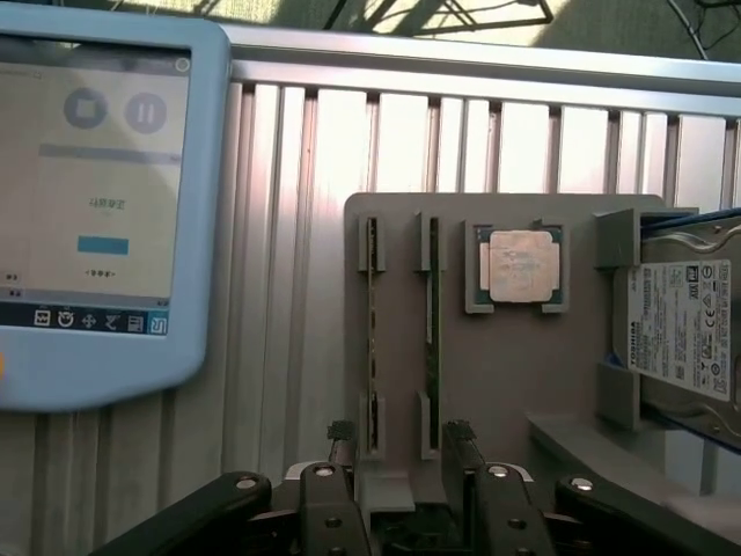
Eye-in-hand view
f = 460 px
[request] depth of the square silver processor at (x=518, y=264)
No need to be exact.
[reply] 27 cm
[request] Please work out how wide the square silver processor at (x=518, y=264) is. No need to be exact.
[reply] 5 cm
[request] For this image, determine the depth of the hard drive at (x=683, y=330). No need to be exact.
[reply] 22 cm
